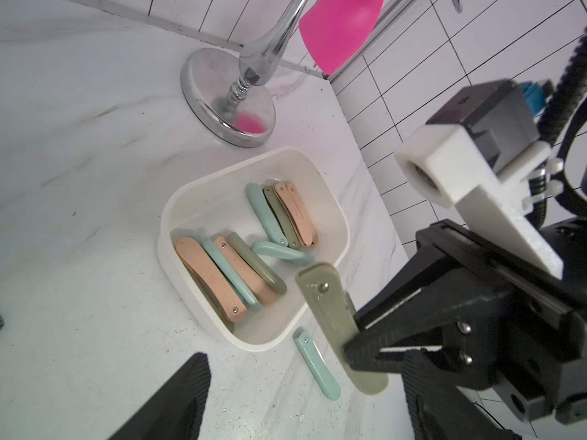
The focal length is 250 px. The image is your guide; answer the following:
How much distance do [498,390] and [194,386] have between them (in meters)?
0.159

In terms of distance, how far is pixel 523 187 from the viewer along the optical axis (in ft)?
0.344

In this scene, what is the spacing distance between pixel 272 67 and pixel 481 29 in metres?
0.474

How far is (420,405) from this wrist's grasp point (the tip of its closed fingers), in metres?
0.043

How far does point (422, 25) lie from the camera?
55.9 cm

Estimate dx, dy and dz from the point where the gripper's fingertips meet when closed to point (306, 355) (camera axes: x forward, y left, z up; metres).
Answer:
(0.223, -0.015, -0.113)

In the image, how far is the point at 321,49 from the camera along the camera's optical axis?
35.1cm

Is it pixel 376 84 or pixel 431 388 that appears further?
pixel 376 84

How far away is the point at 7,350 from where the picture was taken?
0.168 m

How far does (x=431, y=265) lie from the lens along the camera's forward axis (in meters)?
0.148

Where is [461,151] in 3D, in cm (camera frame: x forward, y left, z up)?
(10.0, -6.9, 2.6)

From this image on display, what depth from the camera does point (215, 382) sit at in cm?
24.5

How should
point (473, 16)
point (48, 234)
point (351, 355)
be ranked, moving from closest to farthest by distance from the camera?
1. point (351, 355)
2. point (48, 234)
3. point (473, 16)

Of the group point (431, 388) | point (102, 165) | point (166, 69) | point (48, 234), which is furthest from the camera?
point (166, 69)

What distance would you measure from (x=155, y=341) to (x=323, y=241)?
248 mm

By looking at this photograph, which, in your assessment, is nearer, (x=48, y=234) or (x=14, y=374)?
(x=14, y=374)

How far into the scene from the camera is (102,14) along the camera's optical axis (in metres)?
0.295

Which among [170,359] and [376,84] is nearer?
[170,359]

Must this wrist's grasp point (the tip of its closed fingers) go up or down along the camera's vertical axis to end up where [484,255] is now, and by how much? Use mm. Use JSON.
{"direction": "up", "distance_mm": 32}

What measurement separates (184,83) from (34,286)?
0.871ft

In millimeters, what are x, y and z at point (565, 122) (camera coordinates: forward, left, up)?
(98, -109, 37)

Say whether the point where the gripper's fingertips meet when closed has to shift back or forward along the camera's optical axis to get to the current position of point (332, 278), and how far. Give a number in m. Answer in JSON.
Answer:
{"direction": "forward", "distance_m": 0.034}

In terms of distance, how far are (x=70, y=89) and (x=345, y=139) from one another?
51.0cm

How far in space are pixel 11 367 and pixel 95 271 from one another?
71 mm

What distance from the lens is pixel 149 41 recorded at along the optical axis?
326mm

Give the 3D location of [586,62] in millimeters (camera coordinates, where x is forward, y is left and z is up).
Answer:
(92, -111, 56)

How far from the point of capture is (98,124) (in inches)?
9.95
